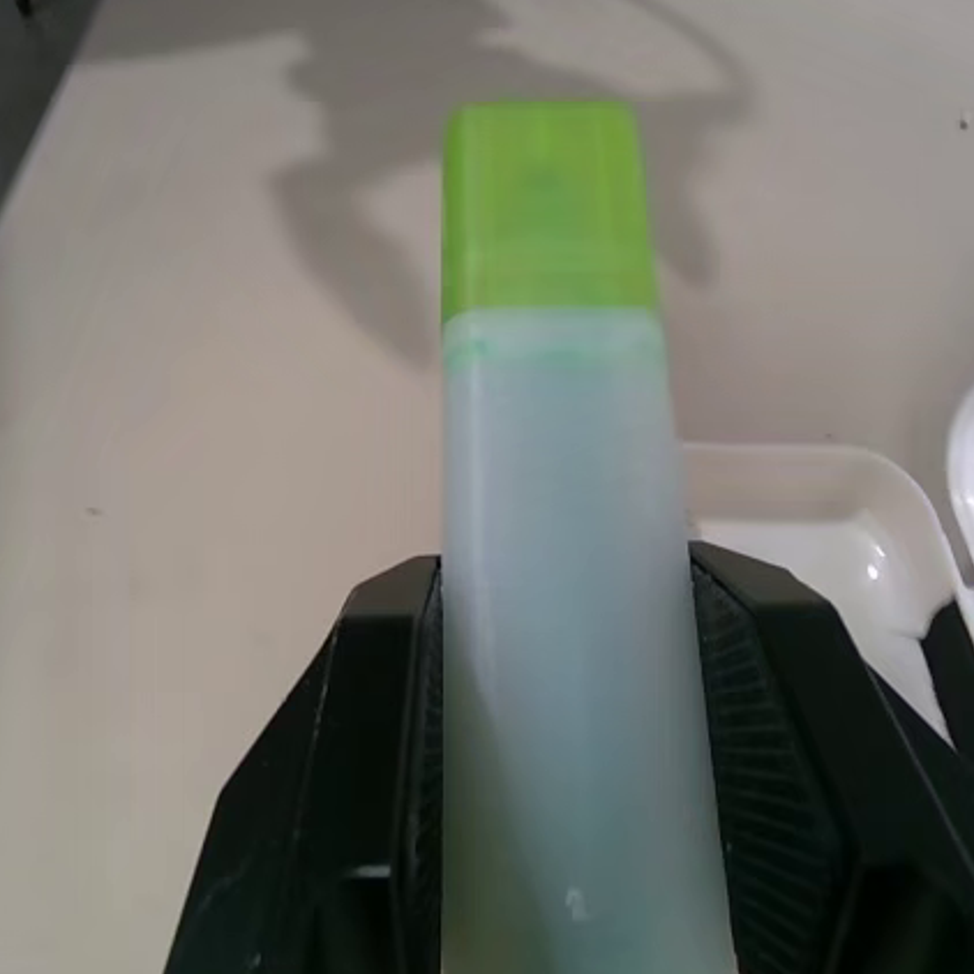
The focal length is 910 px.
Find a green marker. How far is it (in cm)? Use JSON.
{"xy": [587, 952], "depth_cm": 7.6}
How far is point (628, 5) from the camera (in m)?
0.31
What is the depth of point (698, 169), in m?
0.27
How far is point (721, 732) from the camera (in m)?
0.08
